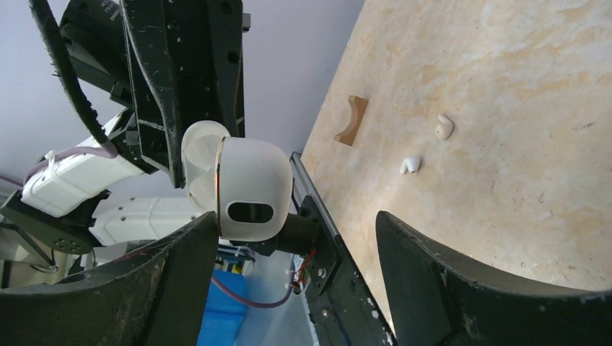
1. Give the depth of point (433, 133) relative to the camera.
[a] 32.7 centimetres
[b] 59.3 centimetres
[a] 32.7 centimetres
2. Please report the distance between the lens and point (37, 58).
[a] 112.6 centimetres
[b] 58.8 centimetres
[b] 58.8 centimetres
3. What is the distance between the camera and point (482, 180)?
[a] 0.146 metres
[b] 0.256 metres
[b] 0.256 metres
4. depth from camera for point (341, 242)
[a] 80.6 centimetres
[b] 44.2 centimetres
[b] 44.2 centimetres
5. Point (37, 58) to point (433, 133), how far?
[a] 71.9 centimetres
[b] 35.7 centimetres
[a] 71.9 centimetres
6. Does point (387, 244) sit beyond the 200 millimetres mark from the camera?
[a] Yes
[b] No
[b] No
